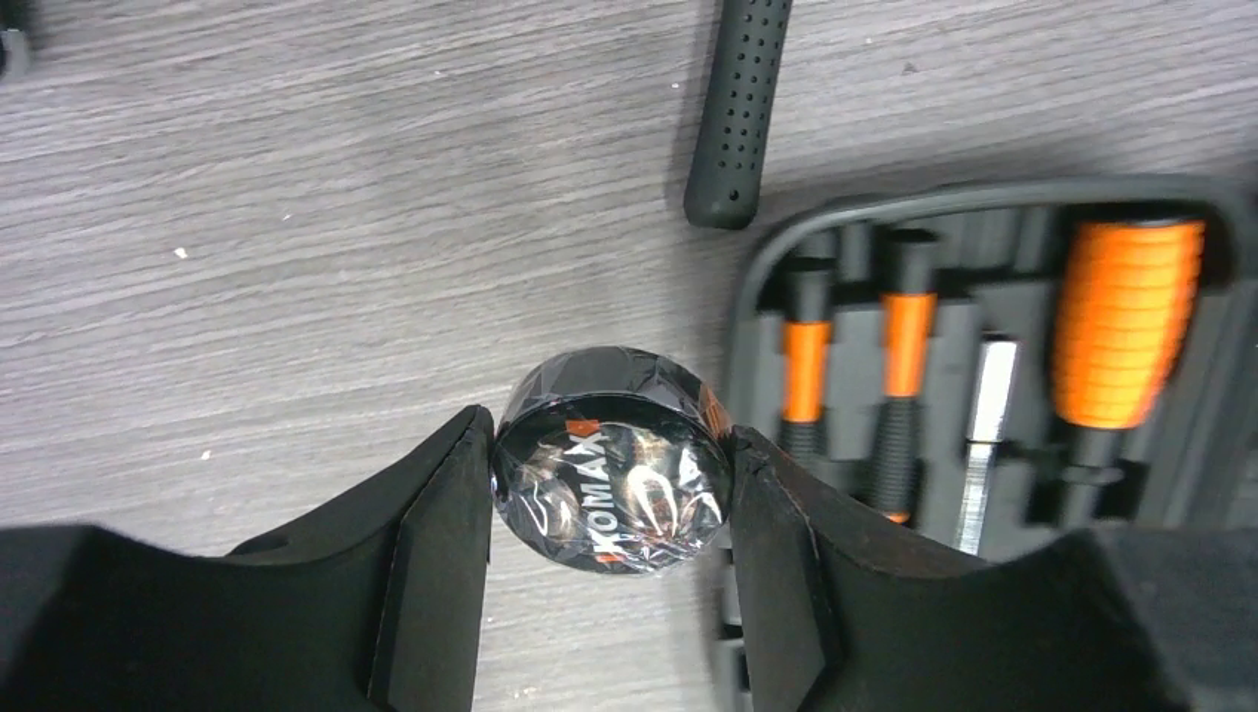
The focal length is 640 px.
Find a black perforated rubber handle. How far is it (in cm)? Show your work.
Position in the image: (742, 104)
Opposite edges: (704, 106), (771, 118)
Span in pixels = √((771 - 704)² + (118 - 106)²) = 68 px
Actual span ≈ 1.9 cm
Depth = focal length · actual span / span in pixels = 640 · 1.9 / 68 = 17.9 cm
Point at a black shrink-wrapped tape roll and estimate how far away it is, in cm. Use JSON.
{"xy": [613, 460], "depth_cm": 12.1}
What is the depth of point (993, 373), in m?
0.199
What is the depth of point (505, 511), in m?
0.130
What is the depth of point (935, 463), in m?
0.213
